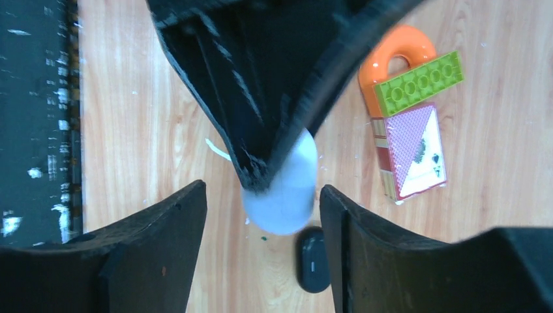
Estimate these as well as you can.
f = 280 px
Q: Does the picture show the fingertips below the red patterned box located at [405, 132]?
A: Yes
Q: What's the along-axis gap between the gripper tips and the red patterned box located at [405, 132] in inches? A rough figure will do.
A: 5 inches
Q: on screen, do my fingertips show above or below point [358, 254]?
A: Above
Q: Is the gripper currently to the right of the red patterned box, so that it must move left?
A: No
